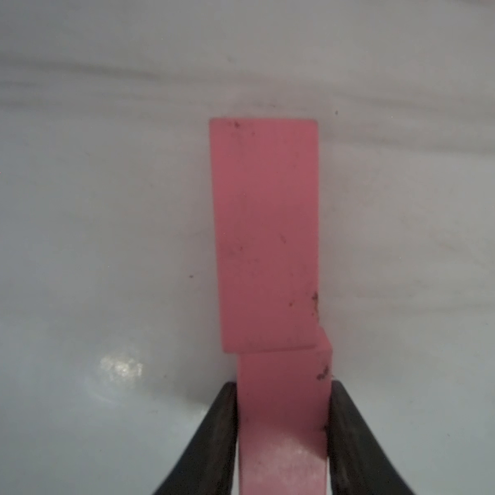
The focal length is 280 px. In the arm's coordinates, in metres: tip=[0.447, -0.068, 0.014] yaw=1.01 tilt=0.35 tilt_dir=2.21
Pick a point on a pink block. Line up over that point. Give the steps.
Pink block: pixel (282, 385)
Going straight down, the gripper lands at: (283, 398)
Error right in the image ≈ -0.002 m
Error up in the image ≈ 0.014 m
Image right, in the arm's axes = (cos(yaw), sin(yaw)) = (cos(1.01), sin(1.01)) = (0.532, 0.847)
Image up, in the arm's axes = (-sin(yaw), cos(yaw)) = (-0.847, 0.532)
Move = error right × image right + error up × image up = -0.002 × (0.532, 0.847) + 0.014 × (-0.847, 0.532) = (-0.013, 0.006) m
Goal = tip + move = (0.447, -0.068) + (-0.013, 0.006) = (0.434, -0.062) m
Length of the move = √((-0.013)² + 0.006²) = 0.014 m
Lined up to begin with (within 0.02 m)? 0.014 < 0.02, so yes
